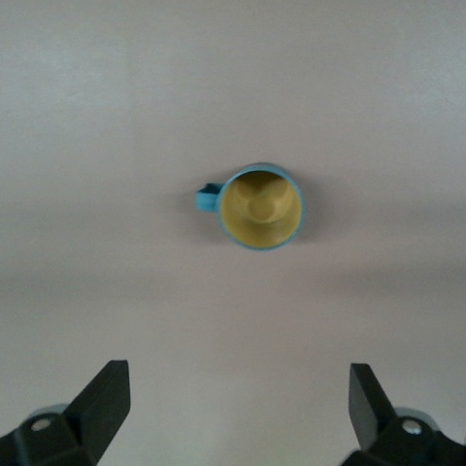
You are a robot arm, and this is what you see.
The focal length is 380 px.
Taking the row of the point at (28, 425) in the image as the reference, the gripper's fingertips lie above it.
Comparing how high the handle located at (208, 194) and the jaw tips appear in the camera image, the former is higher.
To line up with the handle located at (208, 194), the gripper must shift left.
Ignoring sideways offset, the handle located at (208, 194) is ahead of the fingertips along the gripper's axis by 22 cm.
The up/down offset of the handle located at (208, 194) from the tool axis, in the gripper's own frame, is 7 cm up.
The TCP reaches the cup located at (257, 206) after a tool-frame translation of 0 cm right, 6 cm up and 30 cm forward.
